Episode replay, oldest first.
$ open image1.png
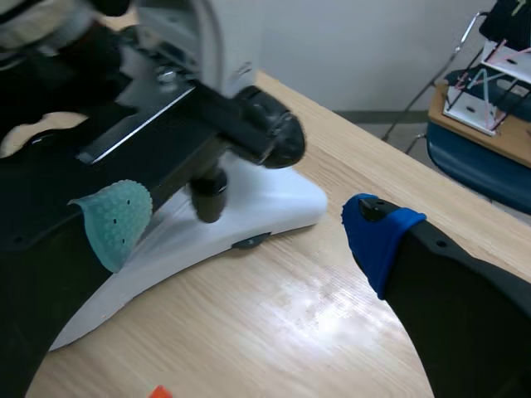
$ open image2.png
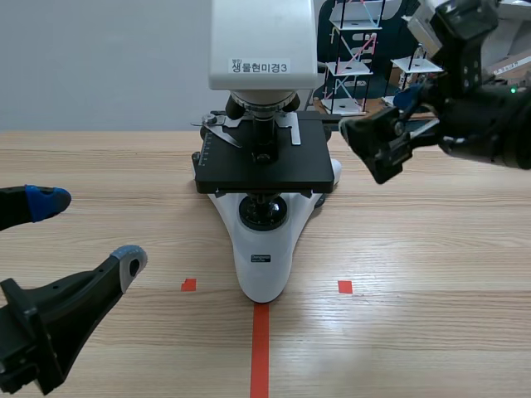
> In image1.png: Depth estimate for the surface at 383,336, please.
31.8 cm
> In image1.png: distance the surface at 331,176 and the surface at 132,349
28.6 cm
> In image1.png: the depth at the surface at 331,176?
41.4 cm
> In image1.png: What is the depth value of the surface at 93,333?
27.8 cm
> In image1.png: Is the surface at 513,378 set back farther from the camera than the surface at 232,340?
no
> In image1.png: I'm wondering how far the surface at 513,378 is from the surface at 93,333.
30.6 cm
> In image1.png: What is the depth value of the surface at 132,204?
11.4 cm
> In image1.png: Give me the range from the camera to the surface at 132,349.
27.7 cm
